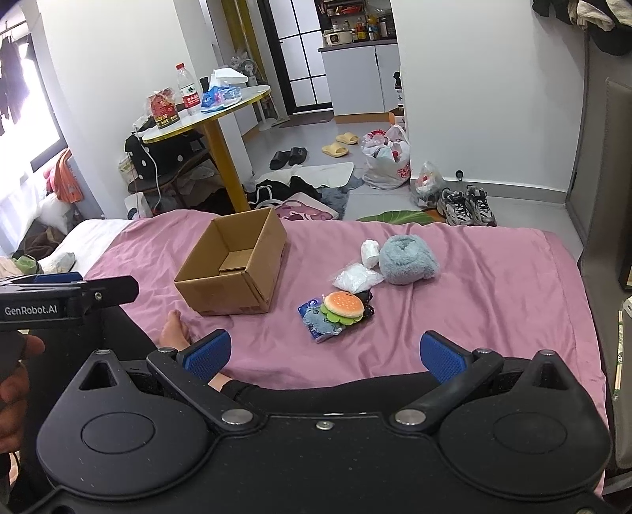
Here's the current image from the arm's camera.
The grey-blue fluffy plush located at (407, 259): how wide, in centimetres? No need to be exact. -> Just about 8cm.
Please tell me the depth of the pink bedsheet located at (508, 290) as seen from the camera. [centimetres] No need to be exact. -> Approximately 38cm.
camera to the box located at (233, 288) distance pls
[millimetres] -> 411mm or so.
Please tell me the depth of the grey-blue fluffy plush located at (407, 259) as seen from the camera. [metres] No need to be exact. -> About 0.40m.
